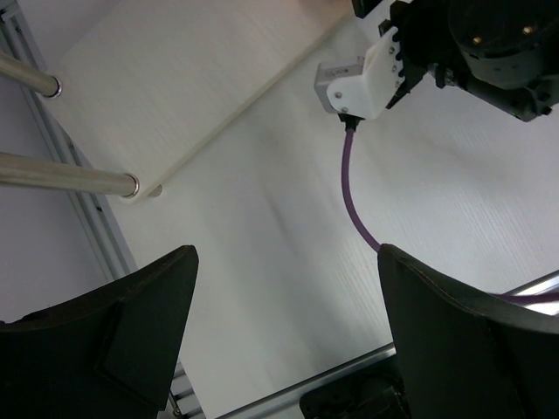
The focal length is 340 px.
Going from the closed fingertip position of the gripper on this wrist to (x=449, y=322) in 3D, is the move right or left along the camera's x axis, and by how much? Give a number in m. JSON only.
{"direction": "right", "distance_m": 0.040}

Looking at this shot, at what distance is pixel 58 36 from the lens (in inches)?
19.25

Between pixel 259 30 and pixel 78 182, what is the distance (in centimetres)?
25.7

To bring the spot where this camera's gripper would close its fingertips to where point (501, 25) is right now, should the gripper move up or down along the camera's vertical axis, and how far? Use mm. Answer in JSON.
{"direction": "up", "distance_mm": 115}

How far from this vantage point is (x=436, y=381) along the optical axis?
9.0 centimetres

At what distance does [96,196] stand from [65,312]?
48.9 cm

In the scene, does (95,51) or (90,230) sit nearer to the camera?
(95,51)

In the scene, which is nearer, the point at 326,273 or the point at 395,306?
the point at 395,306

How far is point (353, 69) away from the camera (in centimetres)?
26.9

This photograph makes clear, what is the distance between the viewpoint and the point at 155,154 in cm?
40.6

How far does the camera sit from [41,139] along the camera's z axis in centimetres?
50.1

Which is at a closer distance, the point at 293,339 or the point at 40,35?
the point at 293,339

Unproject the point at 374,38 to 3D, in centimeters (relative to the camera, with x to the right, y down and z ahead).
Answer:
(11.8, -22.3, 44.1)

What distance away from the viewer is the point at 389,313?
0.132m

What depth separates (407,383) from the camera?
113 mm

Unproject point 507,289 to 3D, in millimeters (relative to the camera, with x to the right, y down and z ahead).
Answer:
(280, 100, 424)

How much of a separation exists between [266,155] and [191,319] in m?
0.247

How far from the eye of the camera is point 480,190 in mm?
427

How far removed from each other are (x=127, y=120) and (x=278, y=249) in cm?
24.6

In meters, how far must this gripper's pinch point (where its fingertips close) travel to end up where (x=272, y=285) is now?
0.317

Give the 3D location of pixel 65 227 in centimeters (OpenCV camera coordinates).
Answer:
(-31.7, 2.5, 49.1)

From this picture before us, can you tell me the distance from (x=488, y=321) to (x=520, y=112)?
0.765 feet

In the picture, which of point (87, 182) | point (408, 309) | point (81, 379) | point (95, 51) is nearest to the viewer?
point (81, 379)

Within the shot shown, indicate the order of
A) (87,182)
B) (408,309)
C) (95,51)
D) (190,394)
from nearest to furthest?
(408,309) → (87,182) → (95,51) → (190,394)

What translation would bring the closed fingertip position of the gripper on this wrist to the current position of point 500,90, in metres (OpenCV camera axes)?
(0.151, -0.103, 0.087)

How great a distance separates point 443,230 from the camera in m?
0.432

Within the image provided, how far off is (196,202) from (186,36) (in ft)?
0.681
